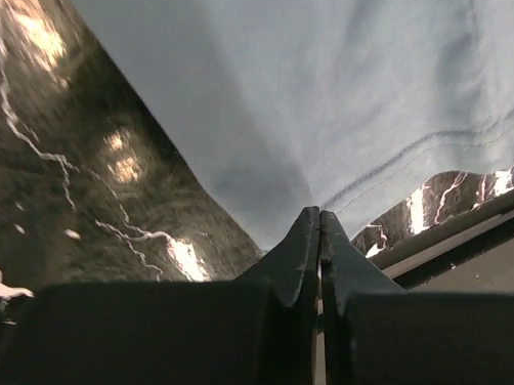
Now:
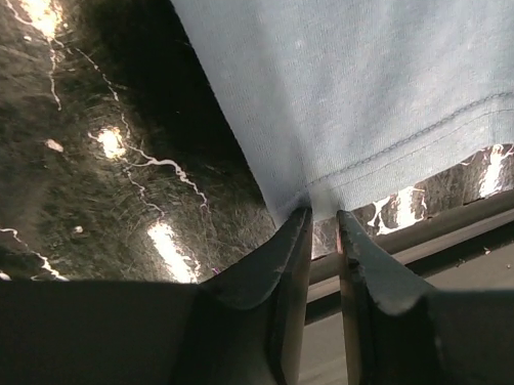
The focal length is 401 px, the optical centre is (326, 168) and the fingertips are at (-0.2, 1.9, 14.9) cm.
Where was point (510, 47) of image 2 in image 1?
[437, 97]
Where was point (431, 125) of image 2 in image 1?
[383, 164]
